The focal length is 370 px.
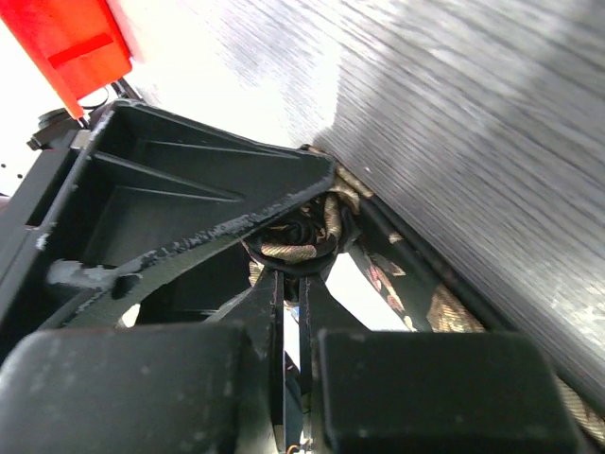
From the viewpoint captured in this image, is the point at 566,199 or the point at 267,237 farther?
the point at 267,237

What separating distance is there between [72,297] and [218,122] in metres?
0.161

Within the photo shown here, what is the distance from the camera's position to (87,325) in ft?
0.339

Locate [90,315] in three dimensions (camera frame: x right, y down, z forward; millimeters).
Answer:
(-59, 25, 102)

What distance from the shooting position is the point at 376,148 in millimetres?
113

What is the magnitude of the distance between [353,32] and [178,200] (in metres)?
0.078

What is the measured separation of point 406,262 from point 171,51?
0.208 m

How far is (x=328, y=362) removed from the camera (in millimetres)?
39

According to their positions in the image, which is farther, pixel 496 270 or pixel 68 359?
pixel 496 270

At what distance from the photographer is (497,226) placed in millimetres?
90

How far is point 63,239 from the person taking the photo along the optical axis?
0.360 feet

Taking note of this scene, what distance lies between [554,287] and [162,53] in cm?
27.2

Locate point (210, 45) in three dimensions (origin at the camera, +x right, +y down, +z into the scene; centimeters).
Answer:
(-4.5, -8.7, 17.8)

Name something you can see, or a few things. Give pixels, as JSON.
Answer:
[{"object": "tie", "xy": [444, 307]}]

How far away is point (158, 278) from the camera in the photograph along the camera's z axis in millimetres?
116

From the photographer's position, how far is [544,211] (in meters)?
0.077

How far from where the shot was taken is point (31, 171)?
0.416 ft

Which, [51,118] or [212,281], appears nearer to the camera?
[212,281]
